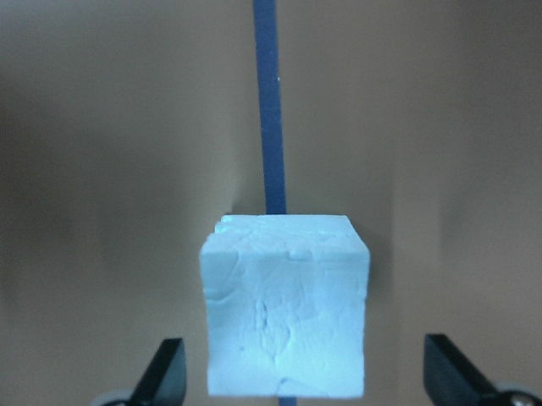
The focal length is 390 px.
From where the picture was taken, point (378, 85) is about 179 millimetres away.
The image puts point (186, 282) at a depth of 204 millimetres.
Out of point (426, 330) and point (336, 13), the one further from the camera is point (426, 330).
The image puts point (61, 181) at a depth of 196 millimetres.
